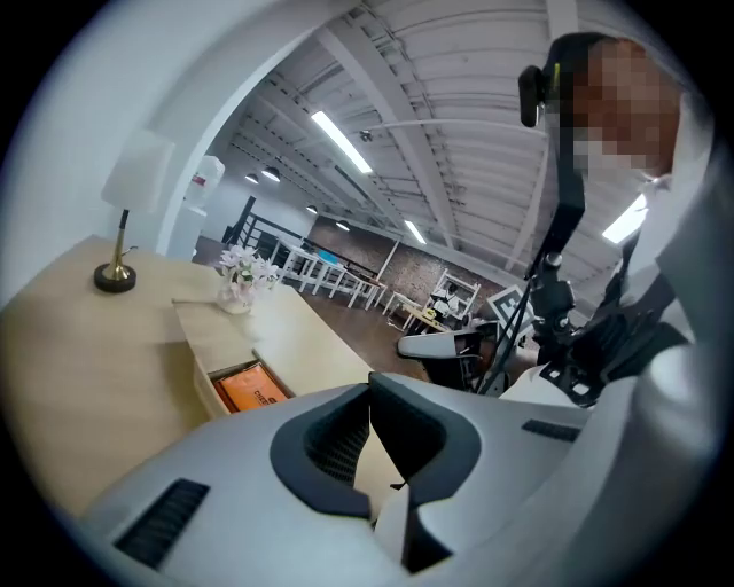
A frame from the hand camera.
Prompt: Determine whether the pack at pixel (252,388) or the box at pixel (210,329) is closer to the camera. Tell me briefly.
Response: The pack.

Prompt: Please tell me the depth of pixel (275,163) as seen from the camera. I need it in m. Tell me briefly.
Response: Approximately 3.936 m.

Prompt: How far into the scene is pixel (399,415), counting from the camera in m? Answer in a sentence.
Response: It's roughly 0.077 m from the lens.

